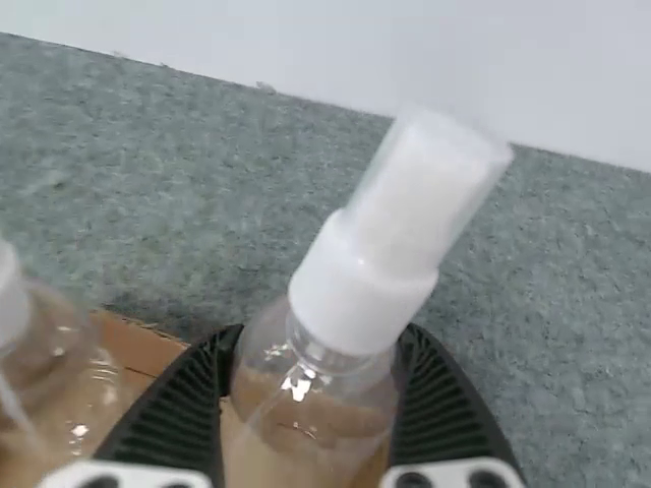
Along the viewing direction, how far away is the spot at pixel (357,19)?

316 mm.

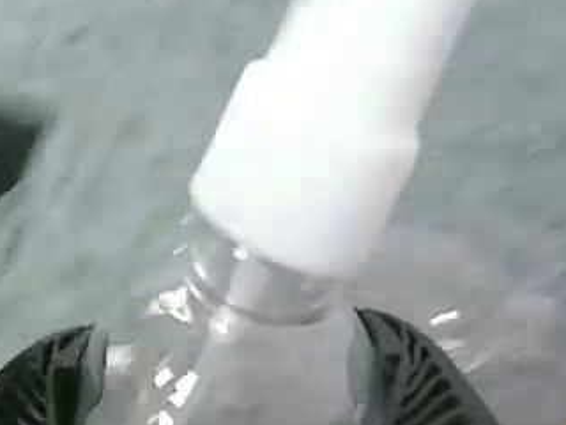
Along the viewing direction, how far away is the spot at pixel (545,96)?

312 mm.

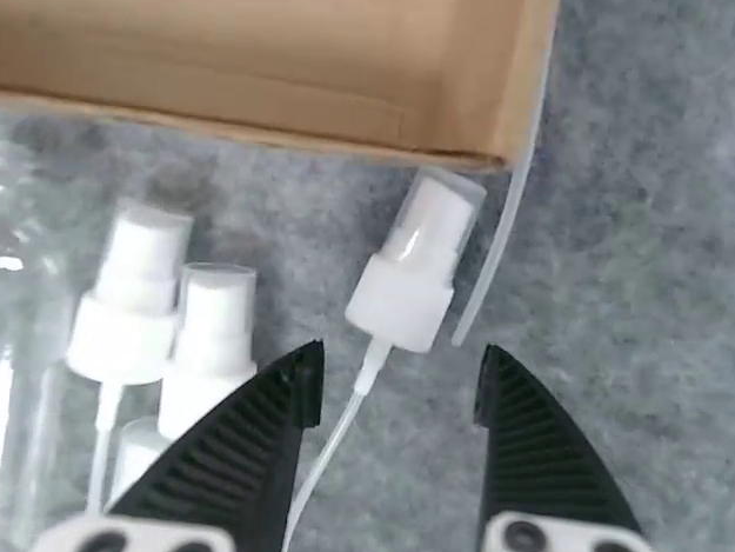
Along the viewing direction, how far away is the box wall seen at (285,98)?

131 mm.

